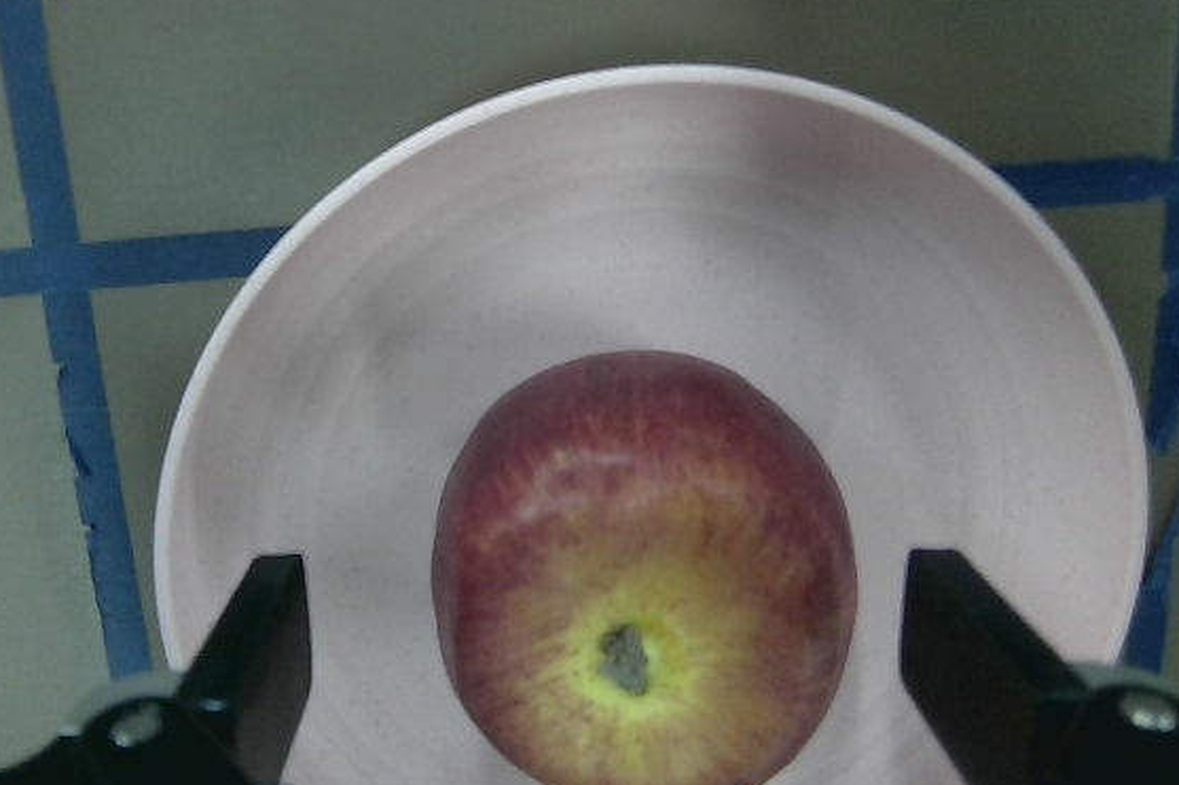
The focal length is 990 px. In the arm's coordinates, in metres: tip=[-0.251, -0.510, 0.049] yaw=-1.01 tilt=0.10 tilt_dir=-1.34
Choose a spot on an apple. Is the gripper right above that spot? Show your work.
Apple: at (642, 606)
Going straight down, the gripper lands at: (603, 577)
Gap right in the image: about 0.005 m
Gap up in the image: about 0.000 m
Image right, in the arm's axes = (cos(yaw), sin(yaw)) = (cos(-1.01), sin(-1.01)) = (0.532, -0.847)
Image up, in the arm's axes = (-sin(yaw), cos(yaw)) = (0.847, 0.532)
Move = gap right * image right + gap up * image up = 0.005 * (0.532, -0.847) + 0.000 * (0.847, 0.532) = (0.003, -0.004) m
Goal = tip + move = (-0.251, -0.510) + (0.003, -0.004) = (-0.248, -0.514) m
Distance to move = sqrt(0.003^2 + (-0.004)^2) = 0.005 m
Lined up (within 0.02 m)? 0.005 < 0.02, so yes
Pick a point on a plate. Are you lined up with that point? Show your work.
Plate: at (684, 193)
Going straight down, the gripper lands at: (603, 577)
Gap right in the image: about 0.023 m
Gap up in the image: about 0.056 m
Image right, in the arm's axes = (cos(yaw), sin(yaw)) = (cos(-1.01), sin(-1.01)) = (0.532, -0.847)
Image up, in the arm's axes = (-sin(yaw), cos(yaw)) = (0.847, 0.532)
Move = gap right * image right + gap up * image up = 0.023 * (0.532, -0.847) + 0.056 * (0.847, 0.532) = (0.060, 0.010) m
Goal = tip + move = (-0.251, -0.510) + (0.060, 0.010) = (-0.191, -0.500) m
Distance to move = sqrt(0.060^2 + 0.010^2) = 0.061 m
Lined up (within 0.02 m)? 0.061 >= 0.02, so no
